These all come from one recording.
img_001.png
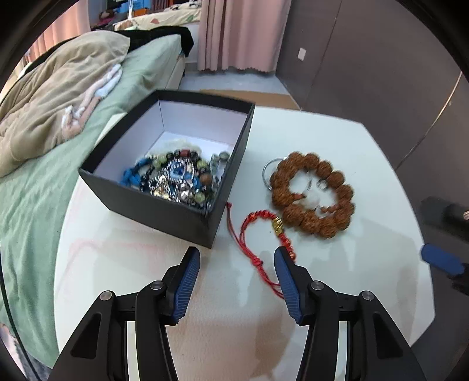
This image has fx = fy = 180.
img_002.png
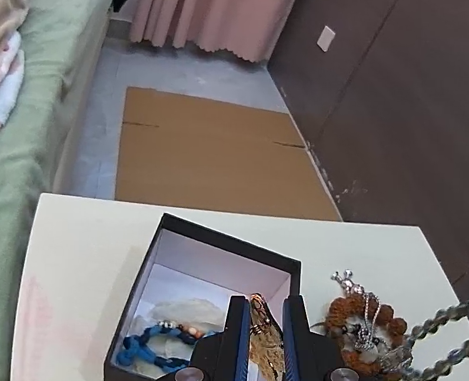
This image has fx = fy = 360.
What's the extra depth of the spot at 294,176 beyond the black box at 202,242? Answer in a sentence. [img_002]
Taking the black box at 202,242 as the reference, the spot at 294,176 is farther away by 94.8 cm.
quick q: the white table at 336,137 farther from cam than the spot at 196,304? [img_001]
Yep
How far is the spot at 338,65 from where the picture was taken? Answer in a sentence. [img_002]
The range from the camera to the spot at 338,65 is 121.4 cm.
